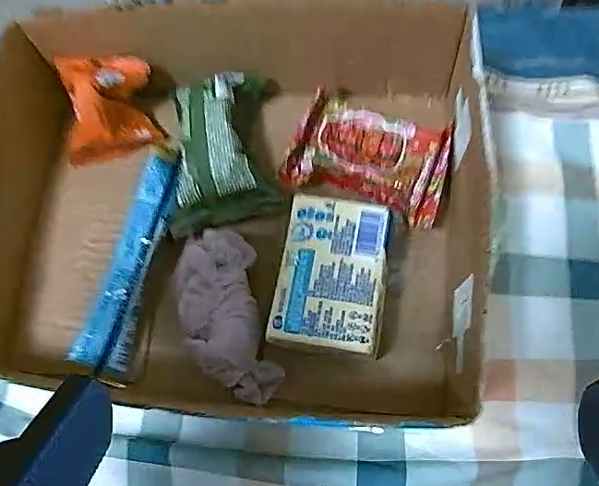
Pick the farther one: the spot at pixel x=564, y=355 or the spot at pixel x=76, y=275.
The spot at pixel x=76, y=275.
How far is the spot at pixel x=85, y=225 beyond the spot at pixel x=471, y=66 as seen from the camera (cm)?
~10.5 cm.
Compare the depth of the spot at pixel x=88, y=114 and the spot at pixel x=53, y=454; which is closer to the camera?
The spot at pixel x=53, y=454.
